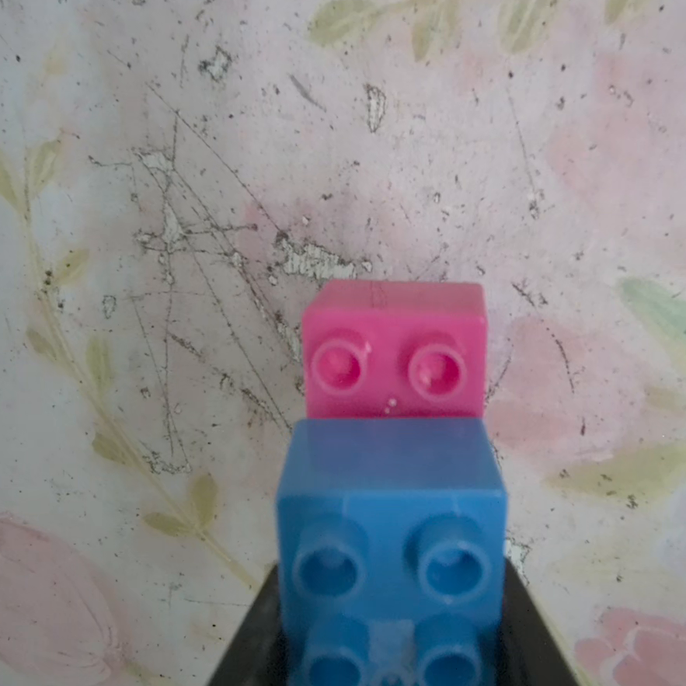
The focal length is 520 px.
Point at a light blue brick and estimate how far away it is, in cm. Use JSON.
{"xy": [393, 488], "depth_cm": 7.1}
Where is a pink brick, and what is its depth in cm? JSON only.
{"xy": [393, 339], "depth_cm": 8.6}
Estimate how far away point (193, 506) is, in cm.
25.7
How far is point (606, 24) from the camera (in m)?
0.172
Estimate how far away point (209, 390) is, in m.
0.238
